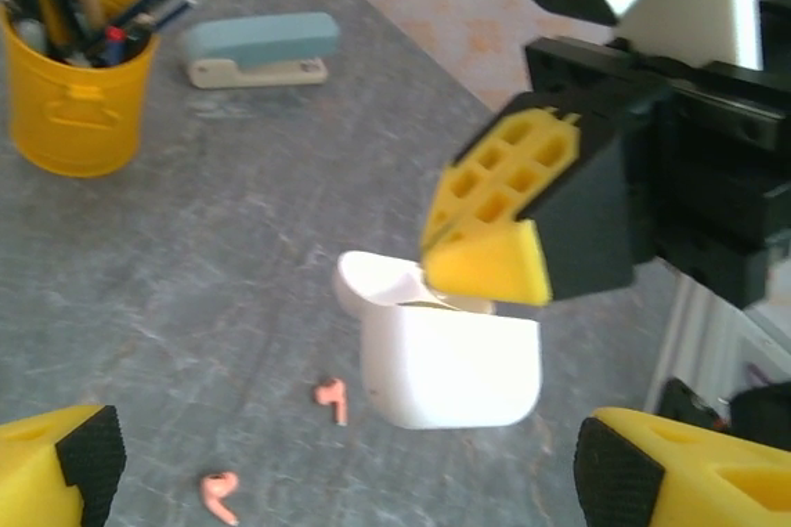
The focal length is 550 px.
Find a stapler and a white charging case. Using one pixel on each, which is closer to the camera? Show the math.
Stapler: pixel (255, 51), depth: about 50.4 cm
White charging case: pixel (441, 367), depth: about 13.8 cm
Compare the depths: 13.8 < 50.4
Answer: white charging case
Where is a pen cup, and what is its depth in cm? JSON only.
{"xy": [76, 116], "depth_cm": 35.5}
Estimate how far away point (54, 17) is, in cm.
34.8
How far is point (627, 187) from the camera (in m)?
0.167
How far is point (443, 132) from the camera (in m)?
0.624
